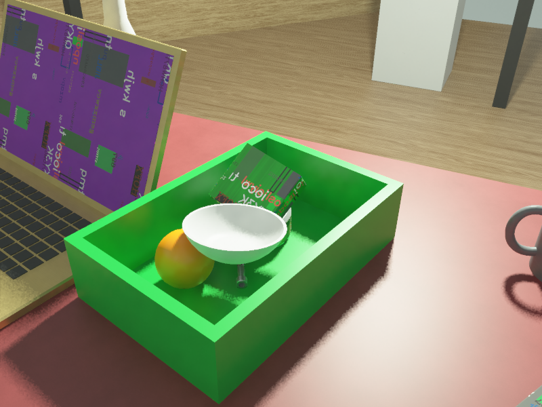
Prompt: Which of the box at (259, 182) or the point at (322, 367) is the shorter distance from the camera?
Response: The point at (322, 367)

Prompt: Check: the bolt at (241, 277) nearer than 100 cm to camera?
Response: Yes

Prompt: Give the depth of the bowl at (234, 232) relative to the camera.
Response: 57.0 cm

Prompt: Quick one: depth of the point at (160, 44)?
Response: 59.6 cm

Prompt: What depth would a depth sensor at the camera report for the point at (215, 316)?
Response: 53.8 cm

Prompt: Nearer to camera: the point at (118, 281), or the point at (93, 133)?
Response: The point at (118, 281)

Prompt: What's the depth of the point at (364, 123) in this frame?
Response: 284.3 cm

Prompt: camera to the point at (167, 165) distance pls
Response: 78.9 cm

